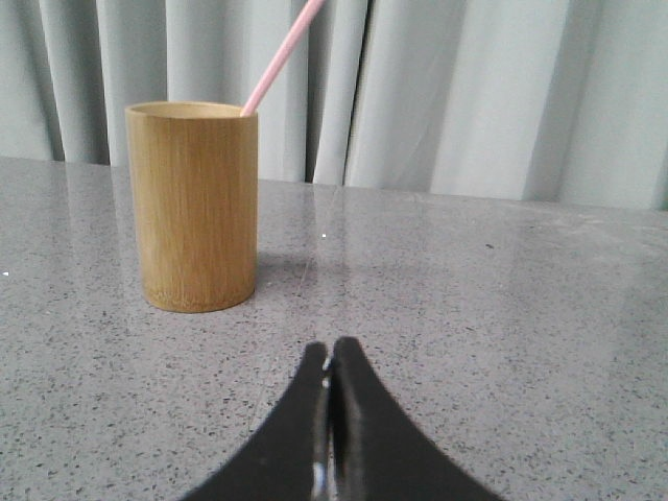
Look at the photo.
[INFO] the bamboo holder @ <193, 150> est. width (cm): 7.6
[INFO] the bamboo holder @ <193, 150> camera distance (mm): 303
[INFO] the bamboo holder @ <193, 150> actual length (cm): 14.8
